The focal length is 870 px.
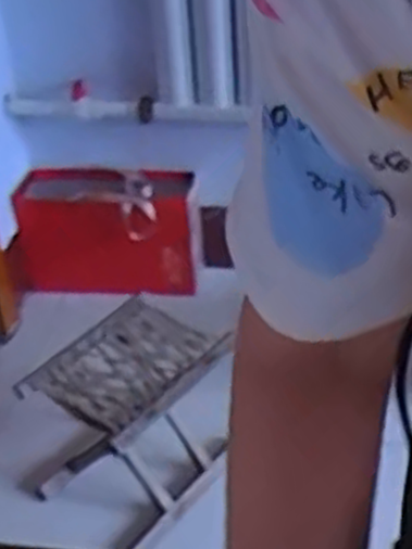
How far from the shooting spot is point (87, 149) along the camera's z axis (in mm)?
1859

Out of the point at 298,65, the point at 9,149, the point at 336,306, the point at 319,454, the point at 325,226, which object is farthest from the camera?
the point at 9,149

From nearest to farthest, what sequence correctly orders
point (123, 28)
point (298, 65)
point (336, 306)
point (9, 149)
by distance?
point (298, 65) < point (336, 306) < point (123, 28) < point (9, 149)

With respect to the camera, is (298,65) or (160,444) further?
(160,444)

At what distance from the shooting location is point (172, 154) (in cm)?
182.4

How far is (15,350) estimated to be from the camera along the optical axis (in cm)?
183.1

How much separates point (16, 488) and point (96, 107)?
762 millimetres

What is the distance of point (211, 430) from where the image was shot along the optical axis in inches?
60.97

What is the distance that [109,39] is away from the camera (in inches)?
66.69

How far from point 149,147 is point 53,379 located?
626 mm

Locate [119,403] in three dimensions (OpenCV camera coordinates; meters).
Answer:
(-0.132, 0.194, 1.354)

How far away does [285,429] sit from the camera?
0.394 meters

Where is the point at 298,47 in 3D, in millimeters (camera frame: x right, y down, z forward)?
(28, -68, 253)

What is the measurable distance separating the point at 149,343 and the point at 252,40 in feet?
2.016

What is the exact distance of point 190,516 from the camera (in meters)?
1.441

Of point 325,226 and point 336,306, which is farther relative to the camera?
point 336,306

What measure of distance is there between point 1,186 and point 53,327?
0.322 meters

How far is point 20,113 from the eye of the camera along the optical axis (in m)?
1.825

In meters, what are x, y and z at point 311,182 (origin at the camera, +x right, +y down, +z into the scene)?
(0.037, -0.032, 0.302)

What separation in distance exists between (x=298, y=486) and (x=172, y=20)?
1.372 metres

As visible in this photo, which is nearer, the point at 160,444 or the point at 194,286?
the point at 160,444

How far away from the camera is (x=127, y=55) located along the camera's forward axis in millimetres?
1704

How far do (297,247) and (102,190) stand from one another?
1595 mm
